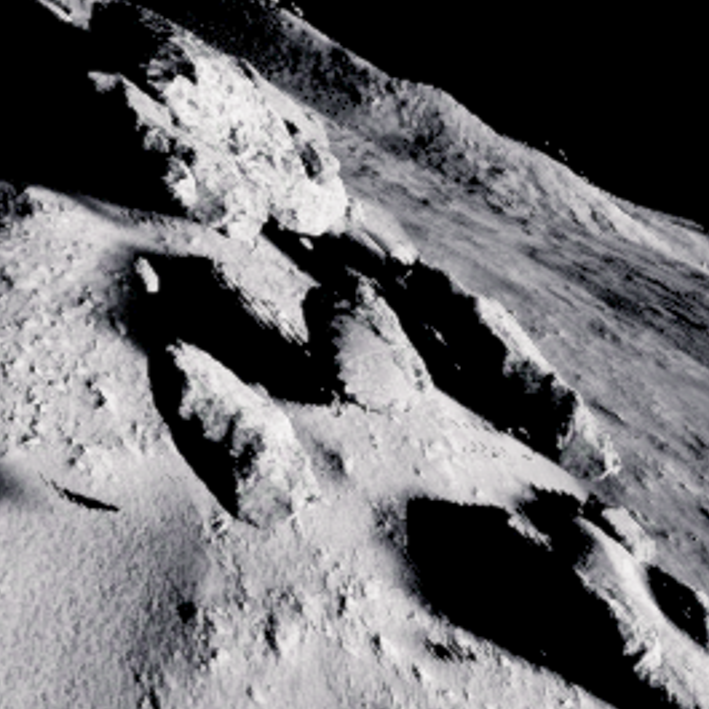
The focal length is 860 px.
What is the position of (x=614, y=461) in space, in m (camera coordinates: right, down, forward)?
(1.62, 0.69, 6.15)

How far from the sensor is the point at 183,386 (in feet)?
8.07

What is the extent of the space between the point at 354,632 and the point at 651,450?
4.53m

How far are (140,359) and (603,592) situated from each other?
2127 mm

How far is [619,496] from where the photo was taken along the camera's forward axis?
592cm

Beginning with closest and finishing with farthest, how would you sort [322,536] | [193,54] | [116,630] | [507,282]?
[116,630]
[322,536]
[193,54]
[507,282]

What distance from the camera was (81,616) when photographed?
2351 mm

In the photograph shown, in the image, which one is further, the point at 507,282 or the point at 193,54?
the point at 507,282

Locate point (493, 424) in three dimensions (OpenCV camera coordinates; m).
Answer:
(0.80, 0.43, 5.69)

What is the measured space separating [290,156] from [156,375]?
3.01 meters

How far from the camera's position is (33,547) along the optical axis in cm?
244

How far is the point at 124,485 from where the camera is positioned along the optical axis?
2.91 meters

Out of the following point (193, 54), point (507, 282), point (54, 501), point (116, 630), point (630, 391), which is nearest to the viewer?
point (116, 630)

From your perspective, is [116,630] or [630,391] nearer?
[116,630]

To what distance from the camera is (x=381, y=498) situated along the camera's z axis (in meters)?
3.86

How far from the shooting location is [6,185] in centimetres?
429

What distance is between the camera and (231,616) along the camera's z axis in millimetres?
2724

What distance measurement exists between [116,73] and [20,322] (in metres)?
1.53

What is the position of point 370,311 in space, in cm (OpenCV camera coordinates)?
(4, -23, 453)

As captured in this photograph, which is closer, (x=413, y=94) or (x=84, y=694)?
(x=84, y=694)

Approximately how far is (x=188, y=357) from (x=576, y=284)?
38.2ft

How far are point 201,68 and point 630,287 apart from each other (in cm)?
1271

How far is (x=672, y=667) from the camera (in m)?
3.79
